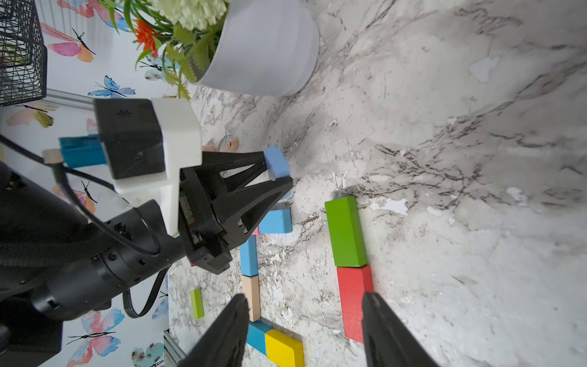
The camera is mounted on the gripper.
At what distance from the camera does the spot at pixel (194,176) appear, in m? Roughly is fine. 0.17 m.
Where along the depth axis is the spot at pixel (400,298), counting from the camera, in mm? 181 mm.
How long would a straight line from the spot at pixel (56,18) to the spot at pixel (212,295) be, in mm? 635 mm.
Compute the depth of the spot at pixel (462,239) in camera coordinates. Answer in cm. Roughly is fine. 15 cm.
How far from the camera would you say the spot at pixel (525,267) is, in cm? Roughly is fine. 13 cm.
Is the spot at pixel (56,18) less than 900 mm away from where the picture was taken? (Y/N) Y.
